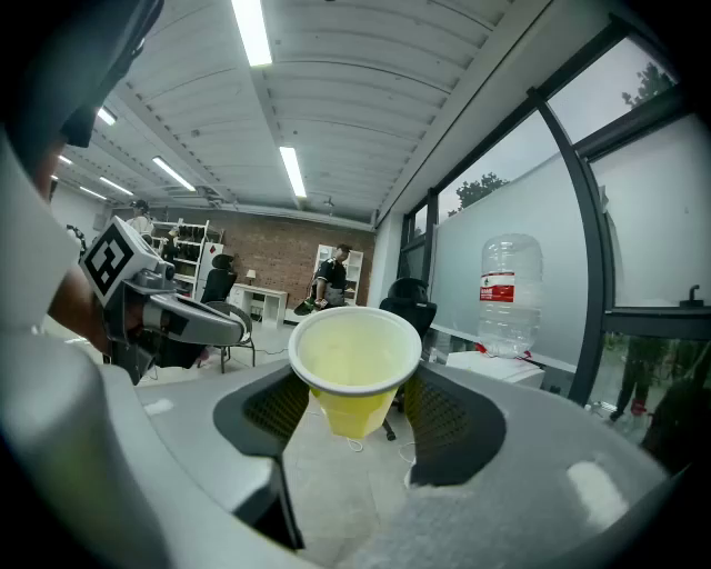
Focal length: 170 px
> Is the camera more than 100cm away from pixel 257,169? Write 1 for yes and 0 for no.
1
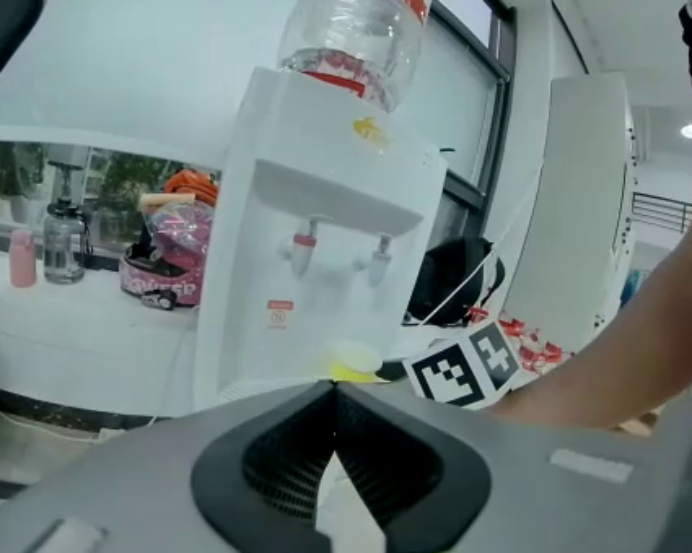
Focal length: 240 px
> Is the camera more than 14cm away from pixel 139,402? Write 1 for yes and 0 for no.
1
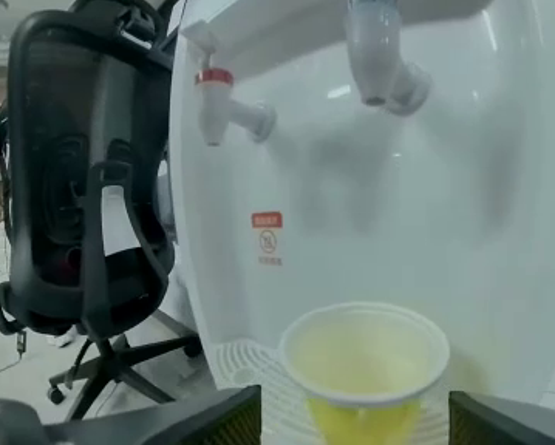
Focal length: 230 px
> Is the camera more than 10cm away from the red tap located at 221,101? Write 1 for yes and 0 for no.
1
